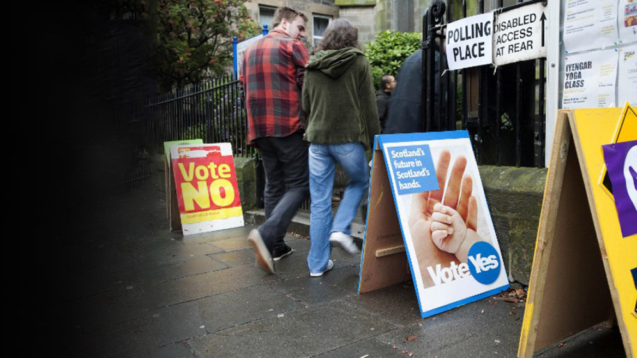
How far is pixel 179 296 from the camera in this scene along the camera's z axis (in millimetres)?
3420

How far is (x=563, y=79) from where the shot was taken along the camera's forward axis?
10.7ft

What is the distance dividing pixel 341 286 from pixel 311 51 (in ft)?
6.95

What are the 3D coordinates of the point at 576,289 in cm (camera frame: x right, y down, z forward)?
(121, 52, 236)

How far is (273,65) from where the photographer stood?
403cm

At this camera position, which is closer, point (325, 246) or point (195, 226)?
point (325, 246)

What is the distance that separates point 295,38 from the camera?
4137 millimetres

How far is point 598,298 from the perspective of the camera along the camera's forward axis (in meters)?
2.49

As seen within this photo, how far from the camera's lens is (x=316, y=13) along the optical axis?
17.4 metres

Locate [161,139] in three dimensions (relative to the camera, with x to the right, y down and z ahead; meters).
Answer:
(-0.21, -0.05, 0.68)

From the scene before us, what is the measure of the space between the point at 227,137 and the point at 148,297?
491 cm

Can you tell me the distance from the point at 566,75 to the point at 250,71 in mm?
2333

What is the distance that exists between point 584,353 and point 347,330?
1188 mm

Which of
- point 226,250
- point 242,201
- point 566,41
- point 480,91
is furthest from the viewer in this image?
point 242,201

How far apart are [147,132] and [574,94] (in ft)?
10.7

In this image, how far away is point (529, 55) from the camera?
345 cm

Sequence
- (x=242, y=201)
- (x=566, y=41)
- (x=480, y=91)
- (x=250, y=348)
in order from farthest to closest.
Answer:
(x=242, y=201) > (x=480, y=91) > (x=566, y=41) > (x=250, y=348)

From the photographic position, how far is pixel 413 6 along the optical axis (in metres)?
14.4

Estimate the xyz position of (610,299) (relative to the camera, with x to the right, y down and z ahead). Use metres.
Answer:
(1.50, 0.62, 2.58)

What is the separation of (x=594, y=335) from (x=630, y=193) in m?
0.90

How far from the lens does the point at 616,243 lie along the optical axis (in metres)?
2.04

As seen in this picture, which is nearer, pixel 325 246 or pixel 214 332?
pixel 214 332

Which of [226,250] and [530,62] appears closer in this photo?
[530,62]
